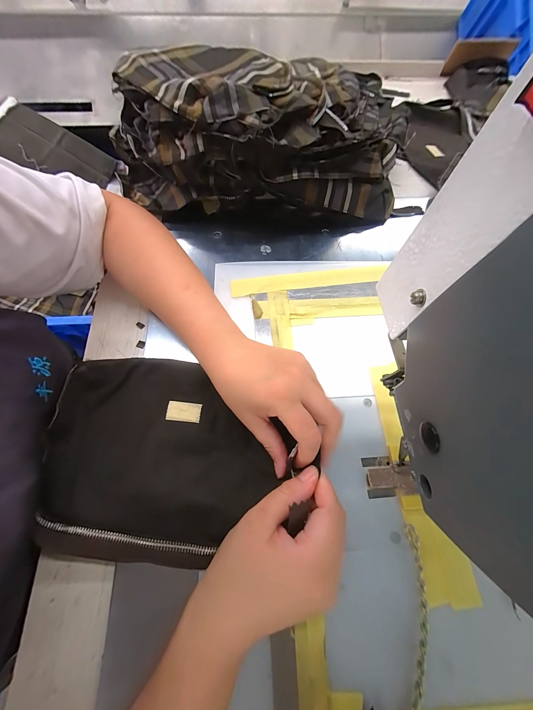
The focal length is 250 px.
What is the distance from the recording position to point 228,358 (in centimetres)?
21.2

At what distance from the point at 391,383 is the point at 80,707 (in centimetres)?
32.9

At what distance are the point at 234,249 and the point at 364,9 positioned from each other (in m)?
0.948

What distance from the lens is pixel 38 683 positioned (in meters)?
0.189

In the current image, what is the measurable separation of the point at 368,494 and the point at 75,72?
1170 millimetres

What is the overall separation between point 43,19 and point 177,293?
3.603 ft

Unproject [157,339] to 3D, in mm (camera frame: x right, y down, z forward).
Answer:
(-134, -19, 312)

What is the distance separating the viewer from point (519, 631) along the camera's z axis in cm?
19.6

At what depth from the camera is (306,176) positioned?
319 millimetres

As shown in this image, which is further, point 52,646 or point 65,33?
point 65,33

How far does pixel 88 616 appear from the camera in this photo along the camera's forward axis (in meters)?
0.203

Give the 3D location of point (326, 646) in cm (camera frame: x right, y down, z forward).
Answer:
(4.5, 21.9, 19.1)

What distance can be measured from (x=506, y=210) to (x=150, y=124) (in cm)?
36.0

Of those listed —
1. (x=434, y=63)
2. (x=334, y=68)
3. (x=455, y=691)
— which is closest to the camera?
(x=455, y=691)

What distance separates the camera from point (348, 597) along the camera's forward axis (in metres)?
0.203

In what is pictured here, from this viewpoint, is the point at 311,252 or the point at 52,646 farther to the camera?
the point at 311,252

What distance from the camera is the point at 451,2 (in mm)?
737

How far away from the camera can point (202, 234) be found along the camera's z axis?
1.136ft

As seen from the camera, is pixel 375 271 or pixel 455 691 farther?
pixel 375 271

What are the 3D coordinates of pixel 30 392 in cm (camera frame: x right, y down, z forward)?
(-18.9, 3.0, 20.4)

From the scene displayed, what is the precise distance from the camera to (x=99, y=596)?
0.208 metres

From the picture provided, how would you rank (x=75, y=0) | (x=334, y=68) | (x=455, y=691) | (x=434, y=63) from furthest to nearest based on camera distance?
1. (x=75, y=0)
2. (x=434, y=63)
3. (x=334, y=68)
4. (x=455, y=691)

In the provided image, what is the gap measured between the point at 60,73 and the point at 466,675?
4.339 ft
